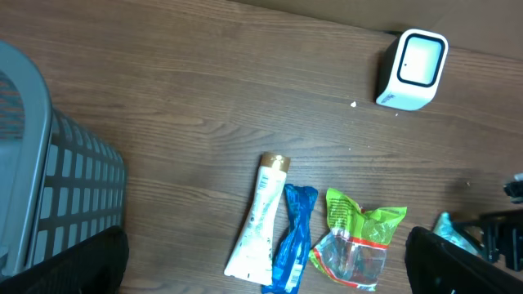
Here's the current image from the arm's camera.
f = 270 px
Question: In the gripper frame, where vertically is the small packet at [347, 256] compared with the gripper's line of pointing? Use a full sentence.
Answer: The vertical component of the small packet at [347, 256]'s offset from the gripper axis, in the wrist image, is 26.8 centimetres down.

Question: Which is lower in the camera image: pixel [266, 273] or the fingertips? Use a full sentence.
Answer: Pixel [266, 273] is lower in the camera image.

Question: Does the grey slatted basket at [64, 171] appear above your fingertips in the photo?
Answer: Yes.

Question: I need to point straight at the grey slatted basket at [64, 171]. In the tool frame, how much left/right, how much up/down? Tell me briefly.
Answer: Shift 18.7 centimetres left and 5.7 centimetres down.

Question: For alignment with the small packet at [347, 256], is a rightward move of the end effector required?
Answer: yes

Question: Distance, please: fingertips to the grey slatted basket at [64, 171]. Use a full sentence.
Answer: The straight-line distance between the gripper tips and the grey slatted basket is 24.1 centimetres.

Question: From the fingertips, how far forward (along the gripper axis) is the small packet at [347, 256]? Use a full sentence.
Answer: For the fingertips to be even with the small packet at [347, 256], the arm must advance 23.1 centimetres.

